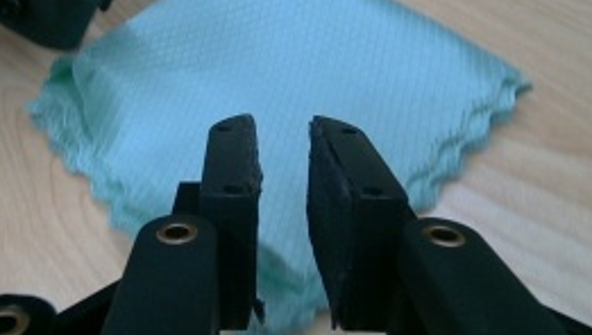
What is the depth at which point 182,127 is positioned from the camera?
0.167 metres

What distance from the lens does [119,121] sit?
6.66 inches

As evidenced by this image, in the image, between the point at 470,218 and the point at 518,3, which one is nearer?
the point at 470,218

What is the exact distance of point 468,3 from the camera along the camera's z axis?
0.637ft

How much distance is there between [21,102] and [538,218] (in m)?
0.180

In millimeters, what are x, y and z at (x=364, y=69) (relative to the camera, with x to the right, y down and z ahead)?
(23, -35, 176)

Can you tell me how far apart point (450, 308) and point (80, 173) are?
0.137 metres

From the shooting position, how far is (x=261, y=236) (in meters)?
0.137

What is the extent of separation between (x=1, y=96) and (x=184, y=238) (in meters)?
0.158

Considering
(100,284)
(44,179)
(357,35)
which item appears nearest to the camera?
(100,284)

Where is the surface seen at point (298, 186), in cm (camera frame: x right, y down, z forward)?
(0.0, 0.6, 14.7)

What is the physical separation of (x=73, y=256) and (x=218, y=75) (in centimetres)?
8.0

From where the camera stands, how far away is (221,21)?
18.4 cm

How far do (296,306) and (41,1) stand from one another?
0.370ft

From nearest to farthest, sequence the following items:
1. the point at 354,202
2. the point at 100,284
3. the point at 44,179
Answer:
1. the point at 354,202
2. the point at 100,284
3. the point at 44,179

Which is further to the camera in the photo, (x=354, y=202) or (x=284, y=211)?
(x=284, y=211)

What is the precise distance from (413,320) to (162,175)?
0.349ft

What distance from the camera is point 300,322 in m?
0.132

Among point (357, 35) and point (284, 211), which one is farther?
point (357, 35)

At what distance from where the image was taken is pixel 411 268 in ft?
0.229

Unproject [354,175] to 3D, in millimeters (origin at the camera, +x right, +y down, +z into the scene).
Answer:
(9, 1, 80)

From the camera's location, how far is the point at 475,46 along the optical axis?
0.178 meters

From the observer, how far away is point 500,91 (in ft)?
0.551
